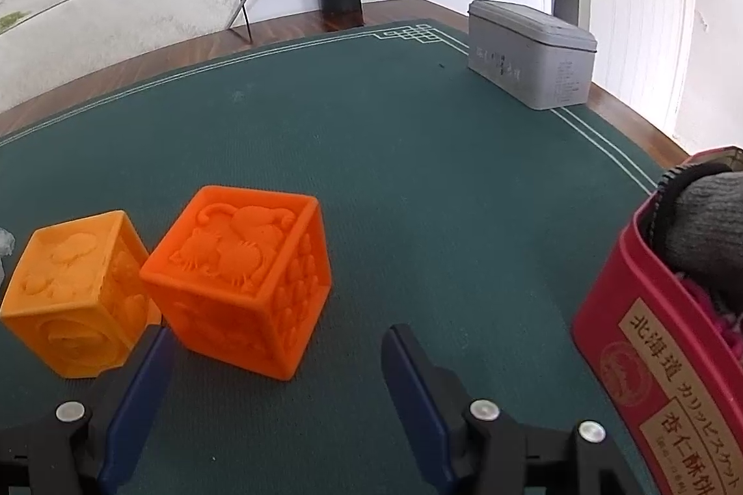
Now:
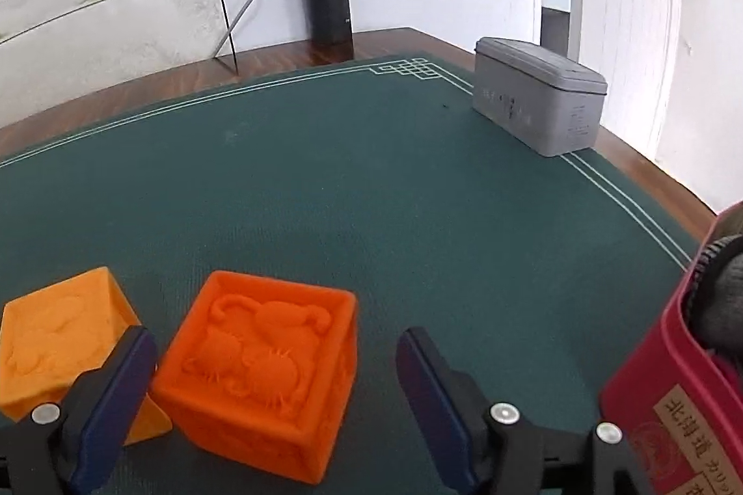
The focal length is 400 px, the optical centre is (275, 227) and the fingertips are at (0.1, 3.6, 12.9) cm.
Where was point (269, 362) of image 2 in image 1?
[238, 250]
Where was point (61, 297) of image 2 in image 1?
[76, 233]
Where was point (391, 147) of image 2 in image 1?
[385, 101]
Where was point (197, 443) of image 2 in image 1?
[185, 343]
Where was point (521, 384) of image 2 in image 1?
[495, 312]
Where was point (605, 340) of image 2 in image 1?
[582, 274]
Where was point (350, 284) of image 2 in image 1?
[335, 213]
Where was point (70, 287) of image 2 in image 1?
[86, 225]
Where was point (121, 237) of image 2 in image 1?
[136, 187]
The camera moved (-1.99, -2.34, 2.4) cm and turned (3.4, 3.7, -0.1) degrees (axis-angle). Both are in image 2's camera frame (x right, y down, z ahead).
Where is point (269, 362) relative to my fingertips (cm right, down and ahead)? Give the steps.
In image 1: (238, 250)
Lens distortion: small
With the camera's turn undone = (238, 250) rotated by (-3.4, -3.7, 0.1) degrees = (211, 274)
Shift in y = 274 - 362 = -88 px
Pixels from centre = 274 - 227 = 47 px
Depth = (focal length * move down - pixels from centre * move ahead) / shift = (400 * (-2.34) - 47 * 2.4) / (-88) = (-936 - 112.8) / (-88) = -1048.8 / (-88) = 11.9 cm
Right of the camera ~ -0.2 cm
Down from the camera ~ 4.2 cm
Offset = (right, down, depth) - fingertips = (-0.2, 4.2, 11.9) - (0.1, 3.6, 12.9) = (-0.3, 0.6, -1.0) cm
Would closing now pinch that exact spot? yes
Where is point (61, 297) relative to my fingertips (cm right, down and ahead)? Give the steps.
In image 1: (76, 233)
Lens distortion: too large to triangulate
Estimated depth ~ 14.4 cm
Right of the camera ~ -8.7 cm
Down from the camera ~ 2.8 cm
Offset = (right, down, depth) - fingertips = (-8.7, 2.8, 14.4) - (0.1, 3.6, 12.9) = (-8.8, -0.8, 1.5) cm
Would closing now pinch that exact spot? no
